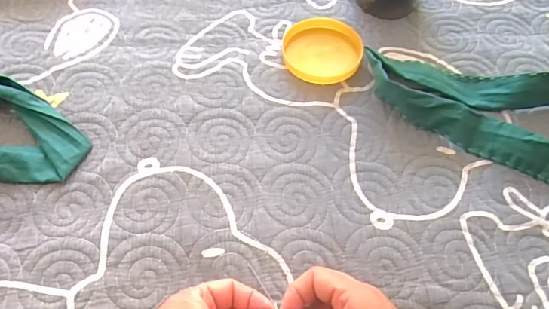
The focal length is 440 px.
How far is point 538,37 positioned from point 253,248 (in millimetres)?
398

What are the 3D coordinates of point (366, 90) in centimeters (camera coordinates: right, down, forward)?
(9.4, -6.5, 45.0)

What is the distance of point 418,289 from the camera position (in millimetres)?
353

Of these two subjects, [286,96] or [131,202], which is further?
[286,96]

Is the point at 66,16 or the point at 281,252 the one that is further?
the point at 66,16

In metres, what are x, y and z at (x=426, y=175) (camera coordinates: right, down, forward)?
(0.139, 0.019, 0.404)

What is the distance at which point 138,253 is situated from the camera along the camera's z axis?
354 millimetres

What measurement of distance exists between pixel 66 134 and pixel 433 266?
1.102ft

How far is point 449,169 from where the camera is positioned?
40.7 cm

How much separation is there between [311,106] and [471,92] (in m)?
0.17

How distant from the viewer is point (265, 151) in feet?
1.34

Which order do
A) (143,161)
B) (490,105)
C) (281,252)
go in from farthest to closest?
(490,105)
(143,161)
(281,252)

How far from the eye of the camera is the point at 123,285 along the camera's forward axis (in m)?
0.34

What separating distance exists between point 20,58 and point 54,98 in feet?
0.21

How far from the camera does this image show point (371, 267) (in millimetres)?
363

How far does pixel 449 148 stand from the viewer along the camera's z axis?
41.9cm

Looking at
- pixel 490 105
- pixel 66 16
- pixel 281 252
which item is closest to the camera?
pixel 281 252

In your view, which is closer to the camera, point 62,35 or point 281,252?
point 281,252

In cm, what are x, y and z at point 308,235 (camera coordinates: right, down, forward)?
(2.8, 6.8, 37.2)

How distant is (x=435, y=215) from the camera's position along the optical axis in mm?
383

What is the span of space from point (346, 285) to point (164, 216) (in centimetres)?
16.1

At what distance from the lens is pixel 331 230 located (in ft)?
1.23

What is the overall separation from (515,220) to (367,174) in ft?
0.43
